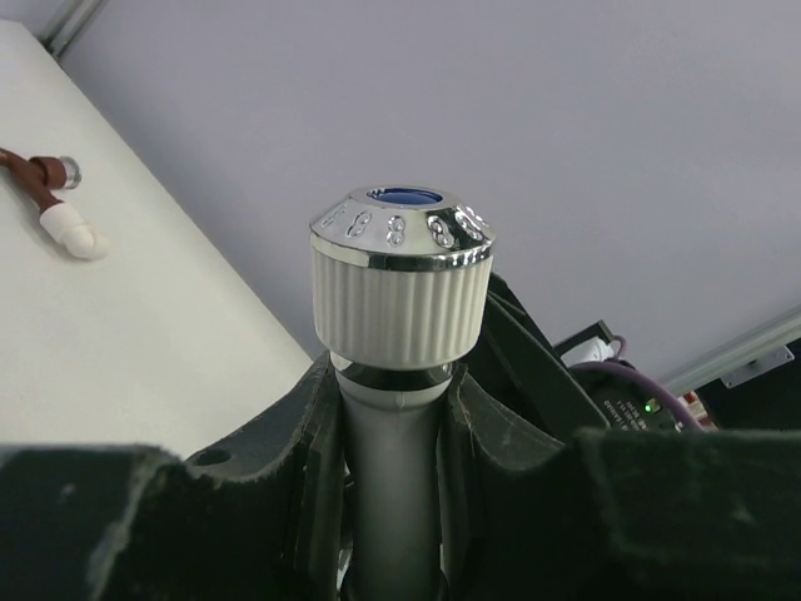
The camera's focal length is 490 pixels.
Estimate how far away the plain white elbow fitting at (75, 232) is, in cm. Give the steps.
Actual span ≈ 3.2 cm
Opposite edges: (64, 245), (85, 222)
Span in the image = √((85 − 64)² + (245 − 222)²) = 31 px
Depth = focal length × actual span / span in the image = 490 × 3.2 / 31 = 50.6 cm
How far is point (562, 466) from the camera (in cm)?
4.0
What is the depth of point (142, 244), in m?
0.635
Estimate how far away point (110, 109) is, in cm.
77.7
